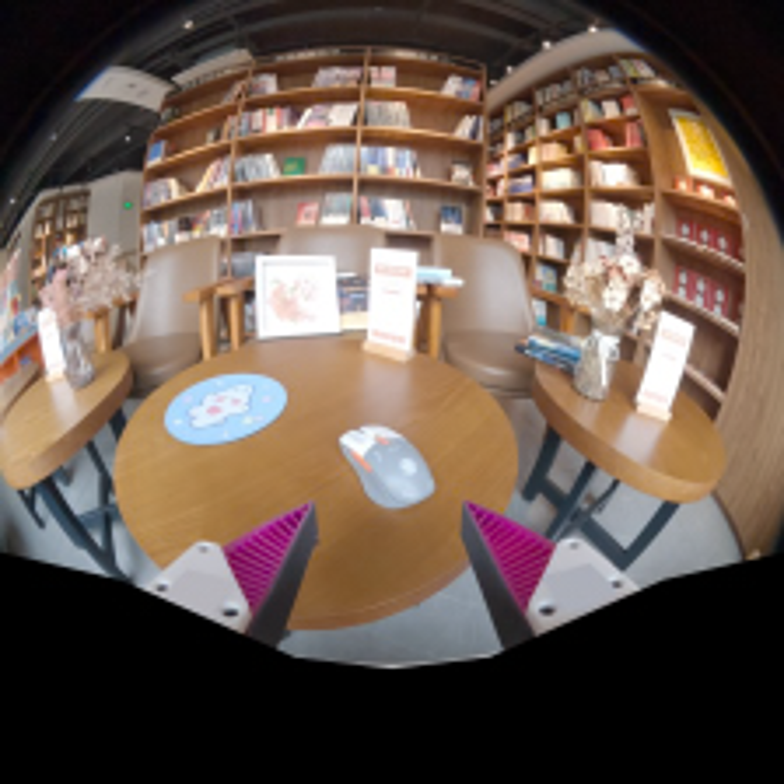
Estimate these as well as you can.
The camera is 23.8 cm above the work surface.
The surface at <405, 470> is 3.5 cm above the work surface.
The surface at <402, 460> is 3.8 cm above the work surface.
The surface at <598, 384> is 3.7 cm above the work surface.
